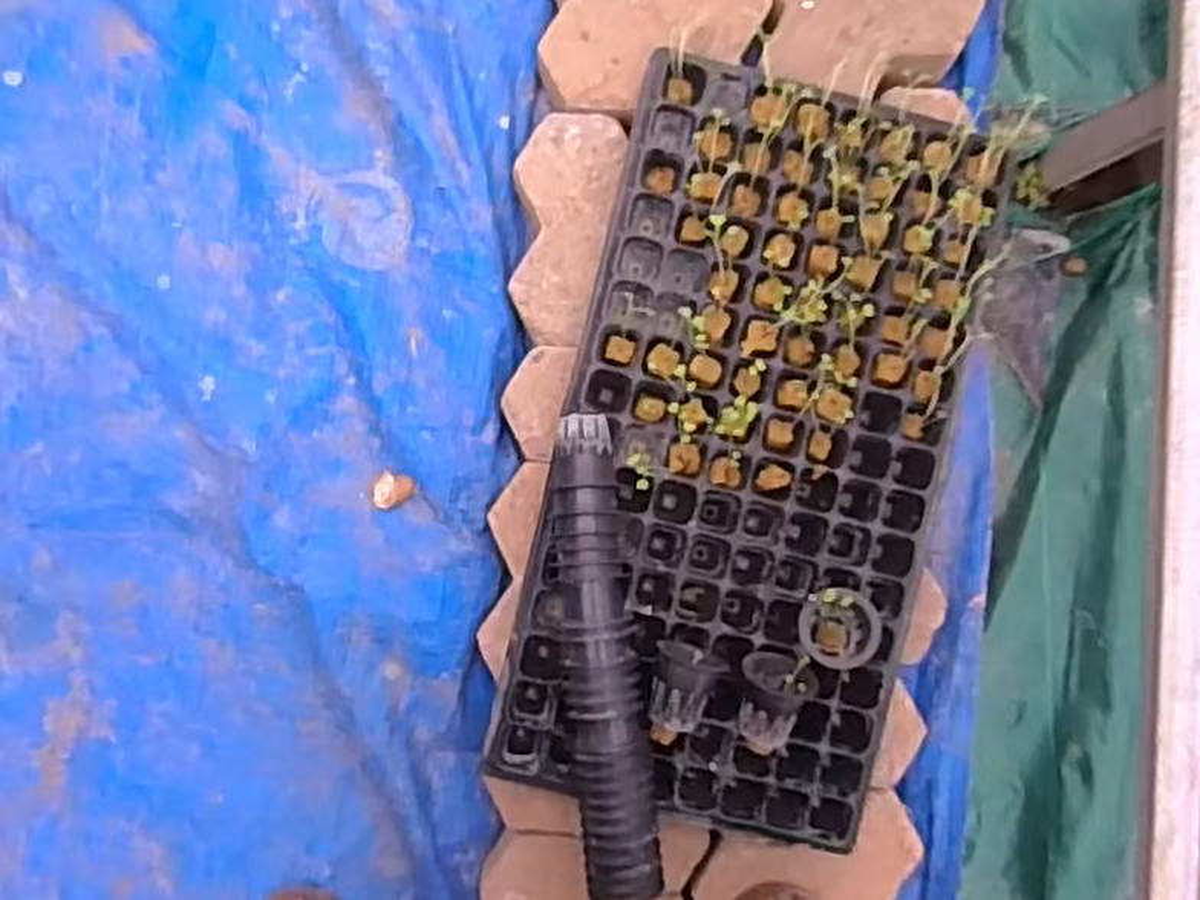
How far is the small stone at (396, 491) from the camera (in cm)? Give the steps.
Endpoints: (371, 491), (415, 491)
Real size ~ 3.5 cm
Size in pixels = 415 - 371 = 44 px
Focal length ~ 1020 px
Distance = focal length * real size / size in pixels = 1020 * 3.5 / 44 = 81.1 cm
